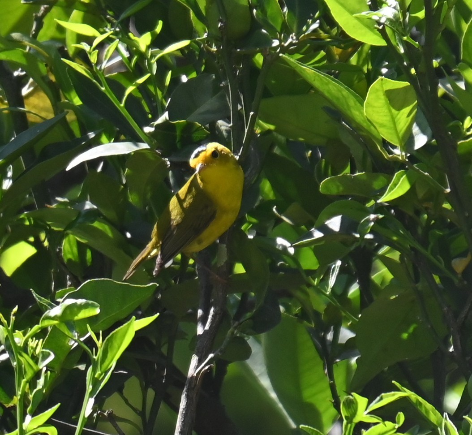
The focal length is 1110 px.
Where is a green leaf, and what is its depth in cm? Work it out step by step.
Position in the image: (298, 374)
Edge pixels: (279, 323), (320, 430)
Size in the image = √((320 - 279)² + (430 - 323)²) = 115 px
True size ≈ 7.1 cm
Depth = focal length · true size / size in the image = 1110 · 7.1 / 115 = 68.5 cm
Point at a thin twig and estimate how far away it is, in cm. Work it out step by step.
Position in the image: (256, 103)
Edge pixels: (241, 160), (269, 53)
Size in the image = √((269 - 241)² + (160 - 53)²) = 111 px
True size ≈ 6.0 cm
Depth = focal length · true size / size in the image = 1110 · 6.0 / 111 = 60.0 cm
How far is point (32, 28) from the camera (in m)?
0.75
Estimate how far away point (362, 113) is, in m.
0.61
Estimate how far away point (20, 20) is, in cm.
75.4
